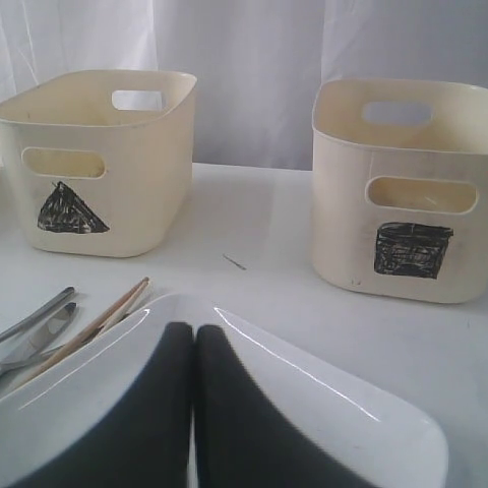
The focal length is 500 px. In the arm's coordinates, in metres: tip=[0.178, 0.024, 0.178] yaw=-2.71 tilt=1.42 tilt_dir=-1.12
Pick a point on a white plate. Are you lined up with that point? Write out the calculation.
White plate: at (327, 406)
Spot straight below the gripper: below the image
Error right in the image ≈ 0.080 m
Error up in the image ≈ 0.147 m
Image right, in the arm's axes = (cos(yaw), sin(yaw)) = (cos(-2.71), sin(-2.71)) = (-0.908, -0.418)
Image up, in the arm's axes = (-sin(yaw), cos(yaw)) = (0.418, -0.908)
Move = error right * image right + error up * image up = 0.080 * (-0.908, -0.418) + 0.147 * (0.418, -0.908) = (-0.011, -0.167) m
Target = tip + move = (0.178, 0.024) + (-0.011, -0.167) = (0.167, -0.143) m
Distance to move = sqrt((-0.011)^2 + (-0.167)^2) = 0.167 m
Lined up (within 0.02 m)? 0.167 >= 0.02, so no
